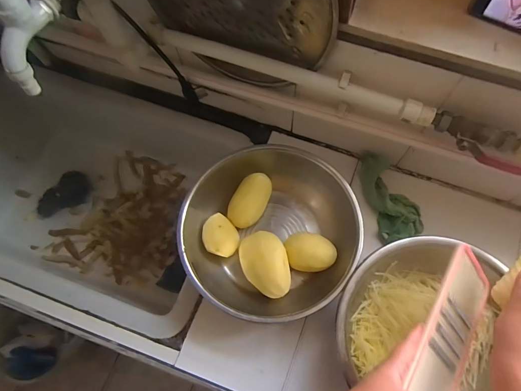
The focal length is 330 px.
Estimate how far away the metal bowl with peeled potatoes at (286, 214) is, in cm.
52.5
